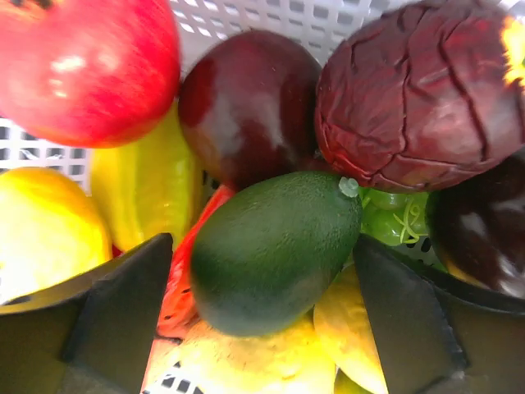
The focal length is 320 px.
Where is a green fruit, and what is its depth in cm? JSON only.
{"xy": [268, 252], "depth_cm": 11.0}
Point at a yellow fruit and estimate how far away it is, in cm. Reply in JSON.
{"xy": [53, 231], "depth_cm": 14.4}
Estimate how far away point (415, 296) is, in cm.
8.7
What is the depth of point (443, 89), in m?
0.084
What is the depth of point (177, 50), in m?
0.129
